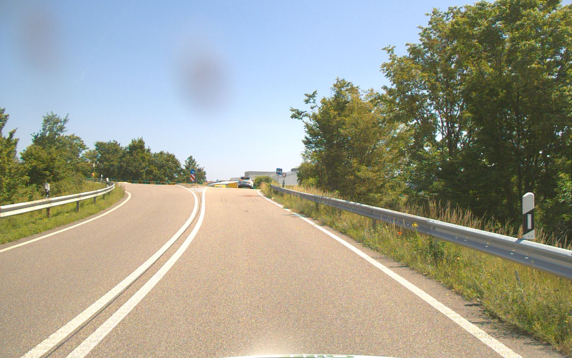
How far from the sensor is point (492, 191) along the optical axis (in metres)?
16.0

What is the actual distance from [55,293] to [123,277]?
111 centimetres

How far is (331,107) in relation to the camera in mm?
35117

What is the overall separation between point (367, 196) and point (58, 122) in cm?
2202

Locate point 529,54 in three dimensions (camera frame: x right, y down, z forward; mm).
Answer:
(6129, -2971, 12354)

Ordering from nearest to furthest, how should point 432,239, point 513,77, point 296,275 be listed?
1. point 296,275
2. point 432,239
3. point 513,77

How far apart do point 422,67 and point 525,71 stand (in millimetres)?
8692

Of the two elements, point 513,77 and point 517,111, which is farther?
point 517,111

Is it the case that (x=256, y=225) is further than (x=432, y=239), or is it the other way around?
(x=256, y=225)

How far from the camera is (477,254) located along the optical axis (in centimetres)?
724

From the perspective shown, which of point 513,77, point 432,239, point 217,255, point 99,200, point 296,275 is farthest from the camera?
point 99,200

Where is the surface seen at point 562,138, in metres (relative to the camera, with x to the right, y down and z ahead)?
(7.24, -0.96, 12.82)

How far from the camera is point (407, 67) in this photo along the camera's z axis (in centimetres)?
1953

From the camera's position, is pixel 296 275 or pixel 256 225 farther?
pixel 256 225

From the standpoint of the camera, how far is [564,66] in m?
13.3

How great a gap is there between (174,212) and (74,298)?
47.5 feet

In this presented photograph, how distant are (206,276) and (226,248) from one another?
2907 millimetres

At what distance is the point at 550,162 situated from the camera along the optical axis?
14046 millimetres

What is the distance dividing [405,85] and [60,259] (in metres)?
15.7

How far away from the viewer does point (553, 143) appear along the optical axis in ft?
46.4

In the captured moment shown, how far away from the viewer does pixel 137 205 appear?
992 inches

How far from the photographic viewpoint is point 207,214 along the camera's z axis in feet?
62.9

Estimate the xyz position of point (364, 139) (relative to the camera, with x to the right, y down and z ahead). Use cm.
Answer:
(508, -241, 3320)
